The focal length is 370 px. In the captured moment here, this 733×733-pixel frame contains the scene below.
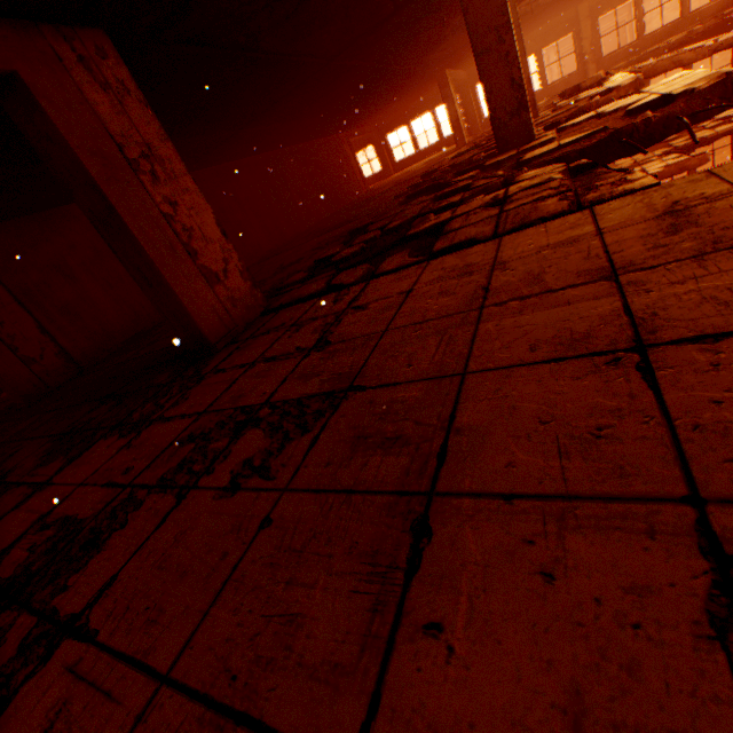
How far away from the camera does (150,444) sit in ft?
7.27

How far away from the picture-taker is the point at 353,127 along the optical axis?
16562 mm

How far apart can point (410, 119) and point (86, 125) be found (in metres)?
20.5

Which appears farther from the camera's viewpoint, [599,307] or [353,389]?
[353,389]

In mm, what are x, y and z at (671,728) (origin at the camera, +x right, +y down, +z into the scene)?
(414, 492, 498)

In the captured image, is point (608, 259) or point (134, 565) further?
point (608, 259)

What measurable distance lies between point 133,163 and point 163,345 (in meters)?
2.75

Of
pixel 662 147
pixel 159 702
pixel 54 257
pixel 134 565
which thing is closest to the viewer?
pixel 159 702

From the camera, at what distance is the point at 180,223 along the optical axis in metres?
3.39

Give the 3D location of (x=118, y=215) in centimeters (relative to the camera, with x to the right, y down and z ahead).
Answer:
(-200, -121, 295)

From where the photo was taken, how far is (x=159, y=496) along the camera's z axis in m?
1.64

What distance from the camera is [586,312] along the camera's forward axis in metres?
1.40

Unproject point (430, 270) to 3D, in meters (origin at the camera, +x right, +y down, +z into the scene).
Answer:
(0.47, -0.71, 2.71)

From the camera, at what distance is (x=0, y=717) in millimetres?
1001

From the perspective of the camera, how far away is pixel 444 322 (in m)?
1.87

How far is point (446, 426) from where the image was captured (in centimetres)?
120

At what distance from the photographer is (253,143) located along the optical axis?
9.79 m

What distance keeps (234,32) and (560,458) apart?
18.4 ft

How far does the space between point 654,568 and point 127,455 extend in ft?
8.31

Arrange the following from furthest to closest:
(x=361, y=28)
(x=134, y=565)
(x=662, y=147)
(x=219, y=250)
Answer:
(x=662, y=147) > (x=361, y=28) > (x=219, y=250) > (x=134, y=565)

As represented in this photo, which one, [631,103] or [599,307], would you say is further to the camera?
[631,103]

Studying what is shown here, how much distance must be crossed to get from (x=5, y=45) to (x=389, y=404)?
3602 millimetres

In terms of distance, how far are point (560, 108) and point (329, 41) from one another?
22.1ft
